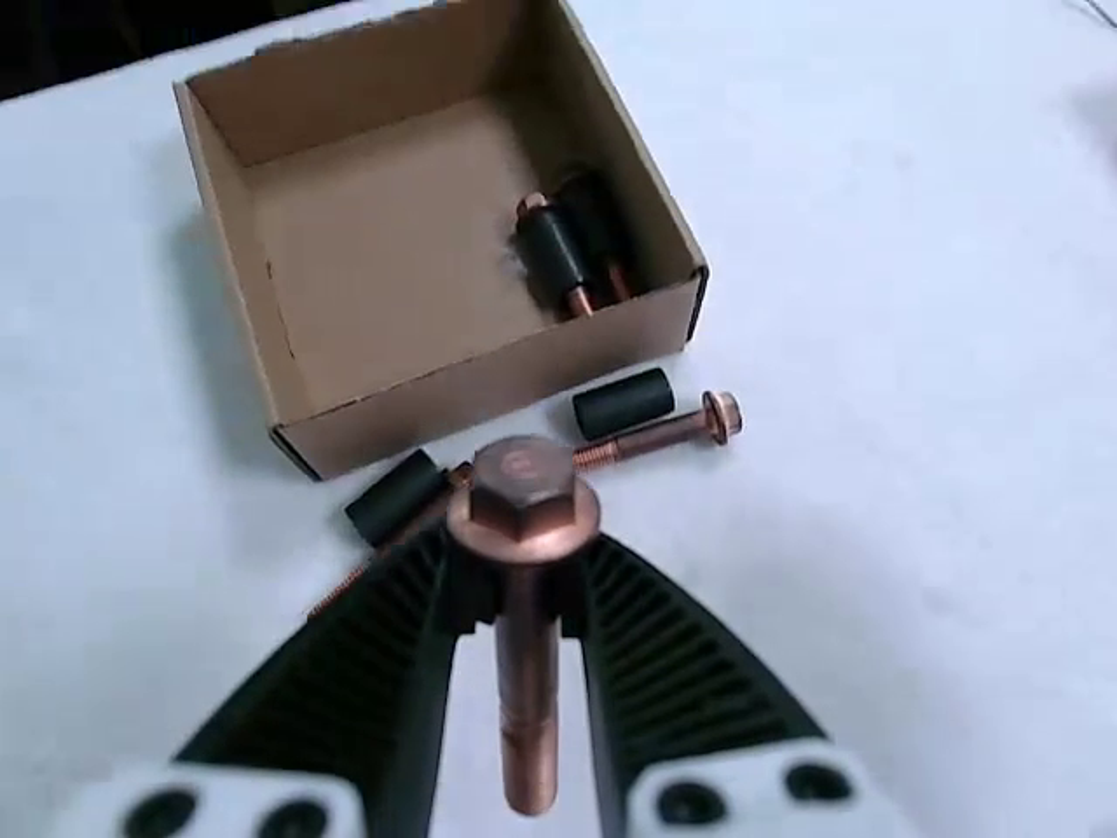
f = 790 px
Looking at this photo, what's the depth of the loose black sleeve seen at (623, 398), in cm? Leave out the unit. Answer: 28.2
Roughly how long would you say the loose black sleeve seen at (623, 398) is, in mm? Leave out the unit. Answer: 36
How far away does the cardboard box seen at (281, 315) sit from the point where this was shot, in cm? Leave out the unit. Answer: 31.6
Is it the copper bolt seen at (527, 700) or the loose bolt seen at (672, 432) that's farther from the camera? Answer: loose bolt
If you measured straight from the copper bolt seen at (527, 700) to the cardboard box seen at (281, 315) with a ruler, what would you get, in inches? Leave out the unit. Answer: 8.9
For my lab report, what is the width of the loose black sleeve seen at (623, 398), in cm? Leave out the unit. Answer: 1.8
